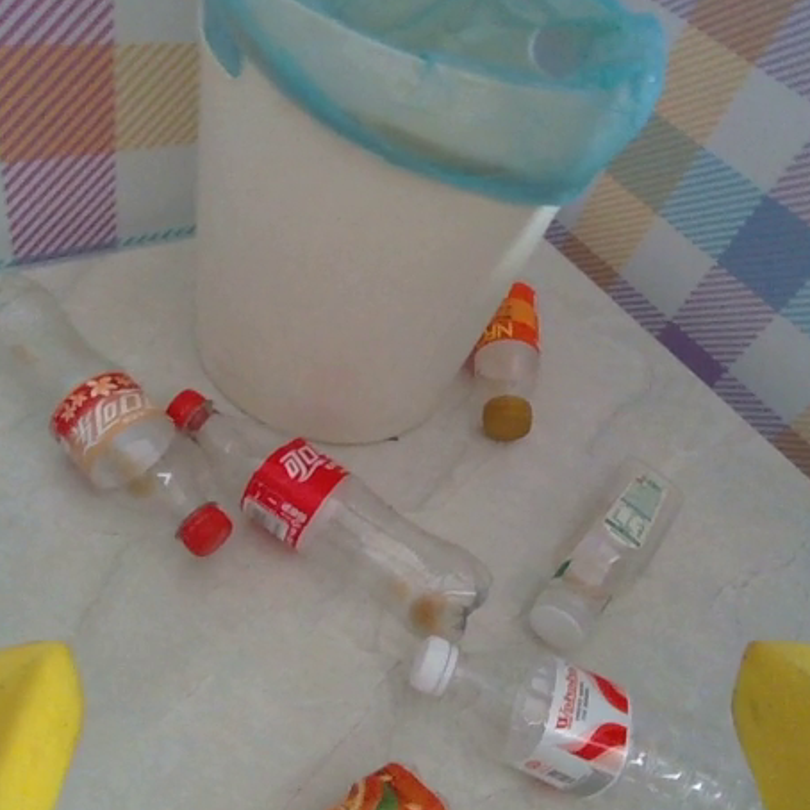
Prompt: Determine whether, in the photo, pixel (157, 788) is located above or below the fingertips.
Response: below

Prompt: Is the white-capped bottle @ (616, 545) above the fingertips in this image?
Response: yes

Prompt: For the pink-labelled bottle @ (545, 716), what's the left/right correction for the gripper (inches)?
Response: right by 3.1

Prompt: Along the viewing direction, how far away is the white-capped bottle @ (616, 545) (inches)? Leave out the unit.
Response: 19.2

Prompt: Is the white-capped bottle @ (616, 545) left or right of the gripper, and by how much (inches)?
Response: right by 5.9

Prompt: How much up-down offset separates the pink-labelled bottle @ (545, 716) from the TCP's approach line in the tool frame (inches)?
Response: down by 9.7

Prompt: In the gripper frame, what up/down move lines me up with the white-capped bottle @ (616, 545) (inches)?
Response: down by 8.8

